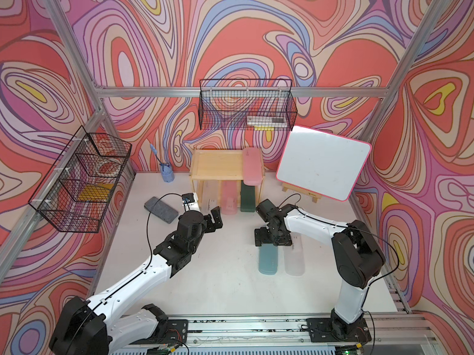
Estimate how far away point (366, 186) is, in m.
1.096
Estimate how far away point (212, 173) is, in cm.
93.3
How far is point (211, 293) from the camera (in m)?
0.834
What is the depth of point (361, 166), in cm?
96.5
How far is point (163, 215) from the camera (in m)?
1.011
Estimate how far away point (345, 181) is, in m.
0.996
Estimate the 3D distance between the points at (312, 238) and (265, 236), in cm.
26.0
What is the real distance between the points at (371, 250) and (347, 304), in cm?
19.4
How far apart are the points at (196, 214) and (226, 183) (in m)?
0.517
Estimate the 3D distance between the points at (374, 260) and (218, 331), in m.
0.549
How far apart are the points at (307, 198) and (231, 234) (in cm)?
42.9
